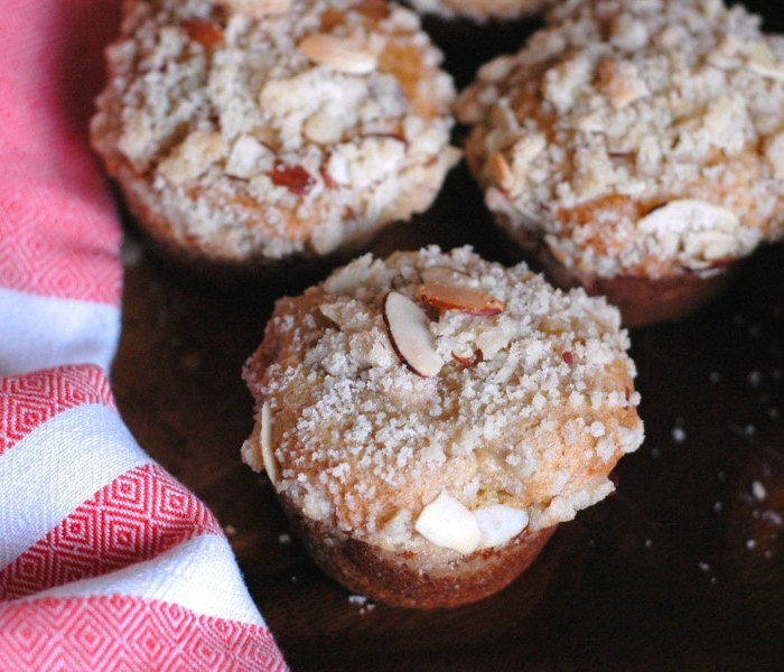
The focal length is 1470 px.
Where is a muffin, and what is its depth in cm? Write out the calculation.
Pixel: (437, 421)
Edge pixels: (245, 462), (632, 378)
Size in the image = √((632 - 245)² + (462 - 378)²) = 396 px
Actual size ≈ 7.4 cm
Depth = focal length · actual size / size in the image = 1470 · 7.4 / 396 = 27.5 cm
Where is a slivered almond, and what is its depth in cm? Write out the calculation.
Pixel: (459, 299)
Edge pixels: (417, 290), (503, 307)
Size in the image = √((503 - 417)² + (307 - 290)²) = 88 px
Actual size ≈ 1.7 cm
Depth = focal length · actual size / size in the image = 1470 · 1.7 / 88 = 28.4 cm
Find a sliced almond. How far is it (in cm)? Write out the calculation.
Pixel: (689, 217)
Edge pixels: (640, 220), (737, 216)
Size in the image = √((737 - 640)² + (220 - 216)²) = 97 px
Actual size ≈ 2.1 cm
Depth = focal length · actual size / size in the image = 1470 · 2.1 / 97 = 31.8 cm
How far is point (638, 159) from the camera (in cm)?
31.6
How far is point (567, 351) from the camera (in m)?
0.282
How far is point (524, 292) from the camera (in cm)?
29.3
